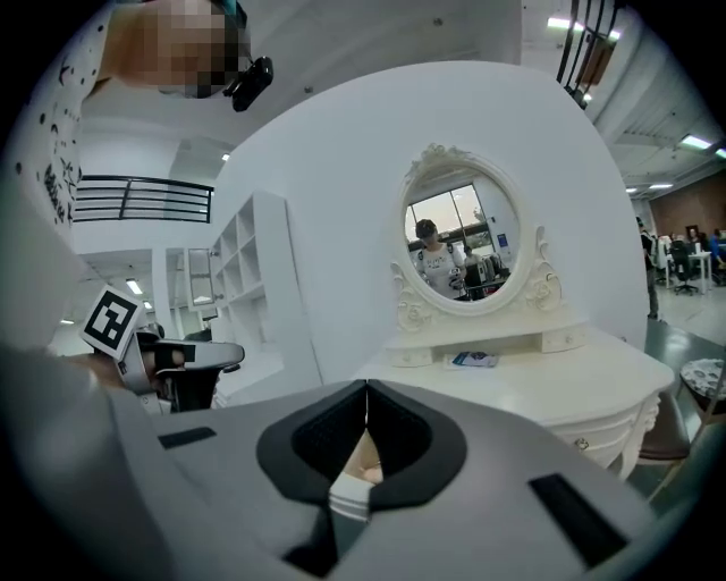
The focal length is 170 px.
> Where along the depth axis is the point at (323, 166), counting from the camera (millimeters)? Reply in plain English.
The distance from the camera to the point at (323, 166) is 908 mm.
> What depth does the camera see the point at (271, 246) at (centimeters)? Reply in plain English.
From the lens, the point at (271, 246) is about 98.0 cm away.
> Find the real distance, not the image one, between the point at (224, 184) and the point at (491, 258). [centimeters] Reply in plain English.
Straight-line distance, the point at (224, 184) to the point at (491, 258): 332.1 cm.
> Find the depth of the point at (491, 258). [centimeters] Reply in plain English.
Measured from the camera, the point at (491, 258) is 56.3 cm away.
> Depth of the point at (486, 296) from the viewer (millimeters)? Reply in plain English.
The range from the camera to the point at (486, 296) is 576 mm.
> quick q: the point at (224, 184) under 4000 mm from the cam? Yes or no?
Yes.
